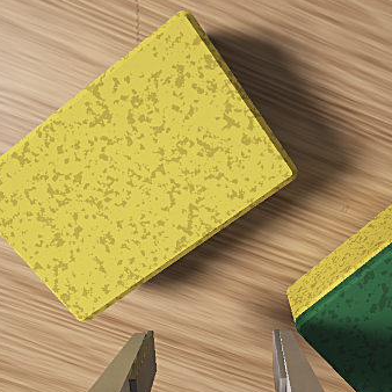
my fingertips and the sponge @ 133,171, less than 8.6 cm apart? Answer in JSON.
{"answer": true}
